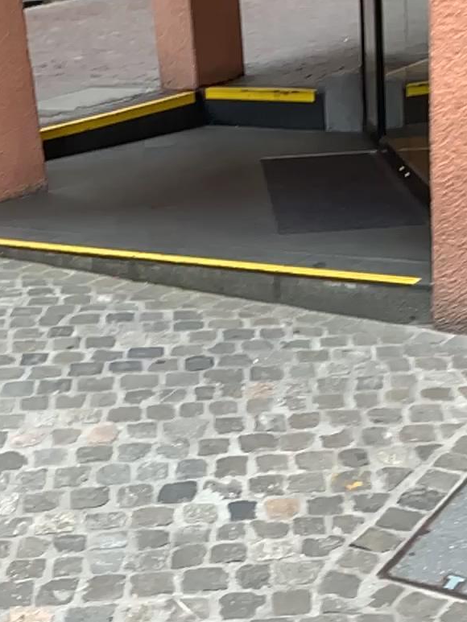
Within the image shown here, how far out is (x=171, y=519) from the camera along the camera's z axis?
9.89 ft

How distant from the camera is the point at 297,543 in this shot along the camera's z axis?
287 centimetres

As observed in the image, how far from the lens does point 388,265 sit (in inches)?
171

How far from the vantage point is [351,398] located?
356cm

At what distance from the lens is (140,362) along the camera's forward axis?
3.93 m

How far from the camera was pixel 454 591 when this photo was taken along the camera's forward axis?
2.63 metres

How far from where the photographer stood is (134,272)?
464 centimetres

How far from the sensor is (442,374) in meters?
3.65

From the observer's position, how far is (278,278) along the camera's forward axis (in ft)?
14.4
